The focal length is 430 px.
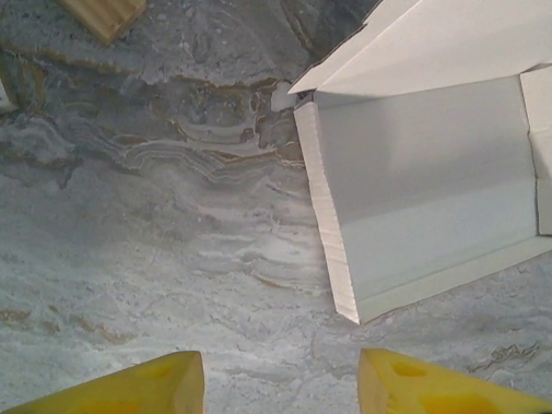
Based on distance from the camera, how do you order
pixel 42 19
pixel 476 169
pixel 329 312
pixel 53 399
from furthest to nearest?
pixel 476 169
pixel 329 312
pixel 42 19
pixel 53 399

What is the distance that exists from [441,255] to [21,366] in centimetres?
27.1

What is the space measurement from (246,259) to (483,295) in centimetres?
19.4

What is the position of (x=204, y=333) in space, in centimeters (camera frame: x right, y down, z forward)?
(-4.2, 7.4, 24.9)

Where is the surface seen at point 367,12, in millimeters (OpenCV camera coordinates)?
(59, -126, 278)

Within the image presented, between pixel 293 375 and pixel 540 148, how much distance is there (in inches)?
10.06

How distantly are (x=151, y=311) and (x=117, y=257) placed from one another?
36 millimetres

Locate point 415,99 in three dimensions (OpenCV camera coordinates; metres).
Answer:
(0.096, -0.074, 0.296)

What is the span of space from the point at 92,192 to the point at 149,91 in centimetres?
6.2

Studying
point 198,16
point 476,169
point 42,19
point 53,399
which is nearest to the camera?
point 53,399

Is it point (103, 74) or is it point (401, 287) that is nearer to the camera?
point (103, 74)

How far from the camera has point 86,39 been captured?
22.0 centimetres

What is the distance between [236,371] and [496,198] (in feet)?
0.76

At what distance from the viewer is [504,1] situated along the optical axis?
0.581 ft

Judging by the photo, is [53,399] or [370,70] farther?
[370,70]

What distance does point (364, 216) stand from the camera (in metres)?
0.28

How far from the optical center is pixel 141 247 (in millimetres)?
234

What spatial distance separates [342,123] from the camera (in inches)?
10.87

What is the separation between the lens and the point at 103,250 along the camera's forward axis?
8.95 inches

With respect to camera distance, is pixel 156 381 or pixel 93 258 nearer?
pixel 156 381

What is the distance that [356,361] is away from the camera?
0.29 m

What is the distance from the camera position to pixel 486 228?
0.32 m

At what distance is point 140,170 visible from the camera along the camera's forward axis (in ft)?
0.76
